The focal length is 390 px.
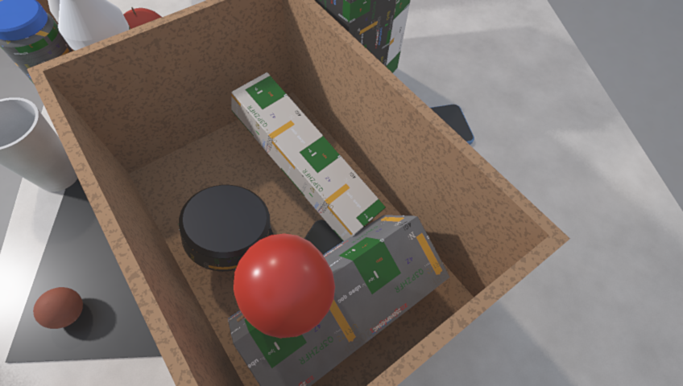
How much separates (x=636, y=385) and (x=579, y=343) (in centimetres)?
5.9

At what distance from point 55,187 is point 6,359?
7.44 inches

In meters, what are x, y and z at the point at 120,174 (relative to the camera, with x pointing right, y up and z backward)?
(-0.236, 0.020, -0.419)

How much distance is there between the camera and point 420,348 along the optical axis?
0.24m

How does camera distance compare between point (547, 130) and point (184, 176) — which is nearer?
point (184, 176)

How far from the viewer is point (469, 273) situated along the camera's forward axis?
400mm

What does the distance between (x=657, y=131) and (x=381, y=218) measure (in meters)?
1.84

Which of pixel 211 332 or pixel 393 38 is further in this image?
pixel 393 38

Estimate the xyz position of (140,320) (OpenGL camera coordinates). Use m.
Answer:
(-0.206, -0.131, -0.404)

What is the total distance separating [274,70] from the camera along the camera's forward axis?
0.51m

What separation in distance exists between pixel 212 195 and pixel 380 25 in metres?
0.25

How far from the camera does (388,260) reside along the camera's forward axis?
1.141 feet

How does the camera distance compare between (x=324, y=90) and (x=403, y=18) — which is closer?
(x=324, y=90)

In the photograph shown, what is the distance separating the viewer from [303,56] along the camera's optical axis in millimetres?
466

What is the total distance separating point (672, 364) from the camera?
39.6cm

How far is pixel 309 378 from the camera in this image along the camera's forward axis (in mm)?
320

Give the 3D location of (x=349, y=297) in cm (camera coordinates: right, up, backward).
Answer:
(0.7, -8.9, -33.4)

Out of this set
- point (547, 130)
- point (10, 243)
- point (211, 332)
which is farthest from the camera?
point (547, 130)

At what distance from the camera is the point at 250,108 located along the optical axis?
0.42 metres

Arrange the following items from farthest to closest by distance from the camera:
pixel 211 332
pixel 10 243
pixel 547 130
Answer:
pixel 547 130 → pixel 10 243 → pixel 211 332

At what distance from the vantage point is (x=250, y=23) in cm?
43.3

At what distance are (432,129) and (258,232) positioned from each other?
0.610 ft

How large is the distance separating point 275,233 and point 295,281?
0.20 m
